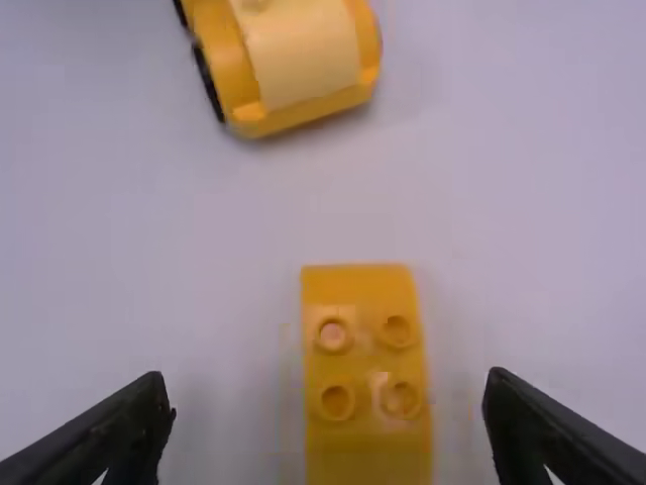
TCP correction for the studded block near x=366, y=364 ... 1.0 cm right, then 0.5 cm up
